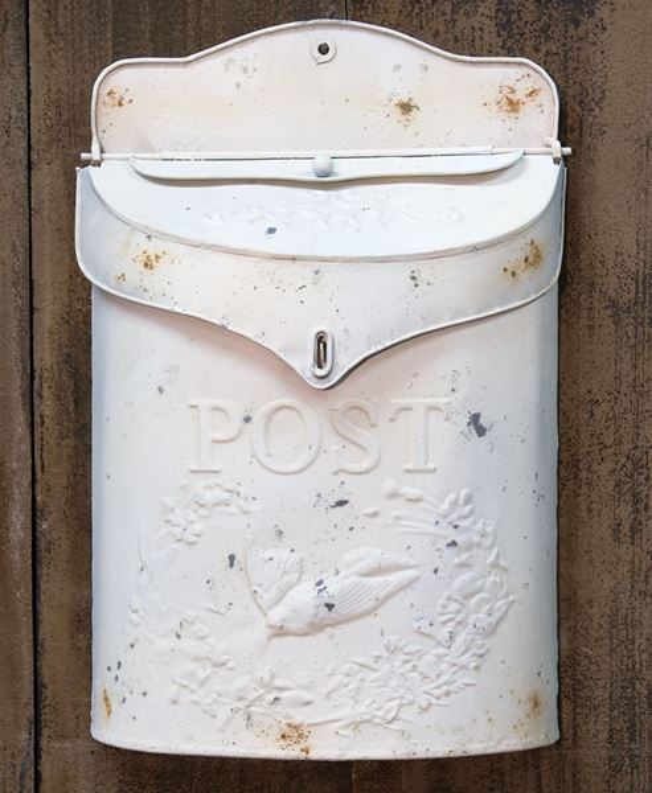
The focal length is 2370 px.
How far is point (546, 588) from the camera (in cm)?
127.0
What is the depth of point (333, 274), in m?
1.209
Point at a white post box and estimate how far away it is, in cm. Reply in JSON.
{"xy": [326, 397], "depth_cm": 121.8}
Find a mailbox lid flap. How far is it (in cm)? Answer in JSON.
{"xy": [319, 284], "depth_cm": 120.9}
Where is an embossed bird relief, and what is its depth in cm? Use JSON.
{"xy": [326, 591], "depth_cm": 121.7}
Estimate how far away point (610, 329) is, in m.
1.328
